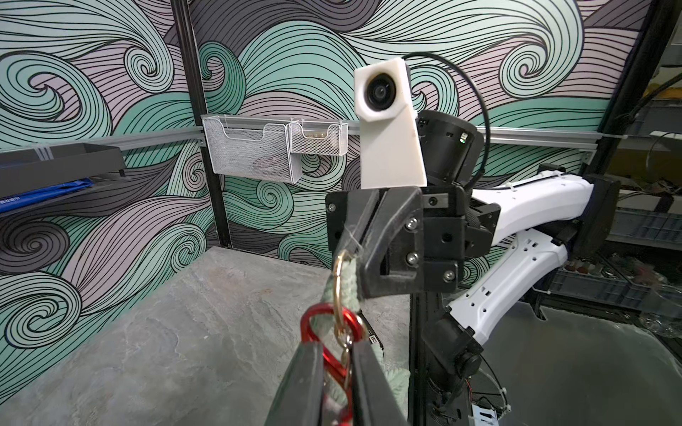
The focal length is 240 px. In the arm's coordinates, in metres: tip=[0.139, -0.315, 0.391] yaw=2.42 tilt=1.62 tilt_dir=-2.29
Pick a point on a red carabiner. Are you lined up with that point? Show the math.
Red carabiner: at (332, 364)
Going straight down, the gripper lands at: (337, 352)
Offset right in the image ≈ -0.002 m
Offset up in the image ≈ -0.010 m
Image right, in the arm's axes = (cos(yaw), sin(yaw)) = (cos(2.42), sin(2.42)) = (-0.751, 0.661)
Image up, in the arm's axes = (-sin(yaw), cos(yaw)) = (-0.661, -0.751)
Move = offset right * image right + offset up * image up = -0.002 * (-0.751, 0.661) + (-0.010) * (-0.661, -0.751) = (0.008, 0.006) m
Target = tip + move = (0.139, -0.315) + (0.008, 0.006) = (0.147, -0.309) m
Length of the move = sqrt(0.008^2 + 0.006^2) = 0.010 m
Lined up (within 0.02 m)? 0.010 < 0.02, so yes
